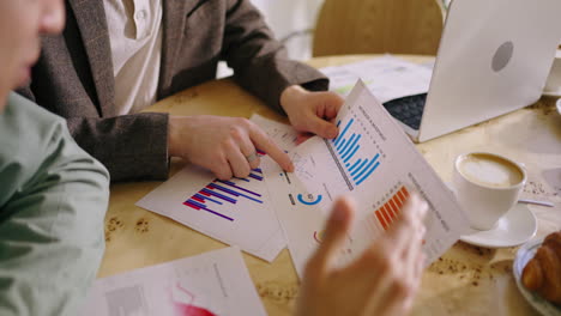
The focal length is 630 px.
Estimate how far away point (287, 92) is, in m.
1.02
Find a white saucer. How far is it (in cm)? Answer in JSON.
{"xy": [506, 230], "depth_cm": 77.9}
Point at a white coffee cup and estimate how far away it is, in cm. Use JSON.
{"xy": [487, 187], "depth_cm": 73.7}
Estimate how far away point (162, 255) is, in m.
0.75
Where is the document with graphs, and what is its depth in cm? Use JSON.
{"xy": [363, 180], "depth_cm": 80.4}
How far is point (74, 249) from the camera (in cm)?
68.7
